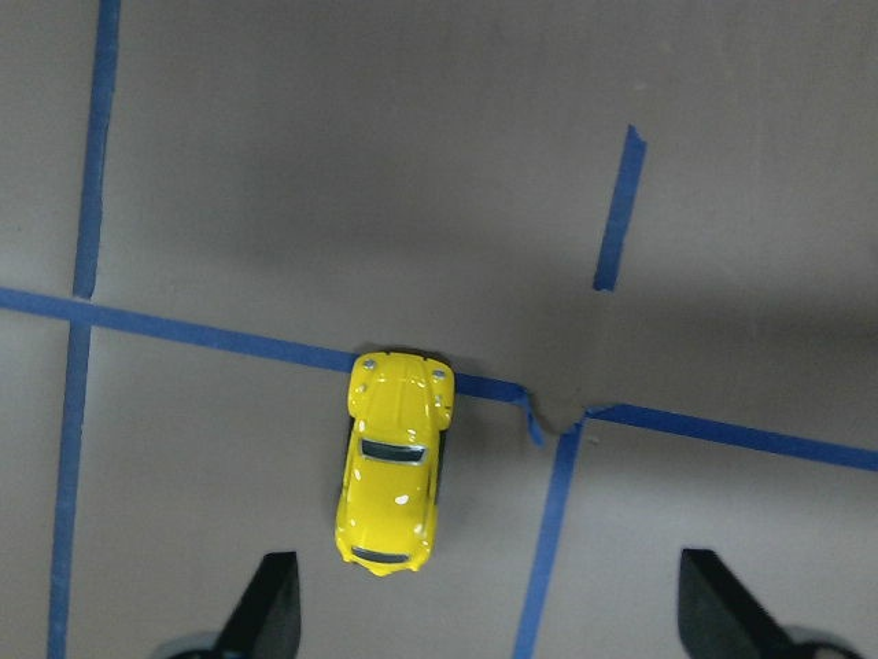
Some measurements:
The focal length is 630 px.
- sideways offset the yellow beetle car seen at column 394, row 460 vs gripper
A: left 34 mm B: right 34 mm
- A: left 34 mm
- In the direction the fingers point, how far is the yellow beetle car seen at column 394, row 460 ahead of the jaws?
A: 244 mm B: 118 mm
- B: 118 mm
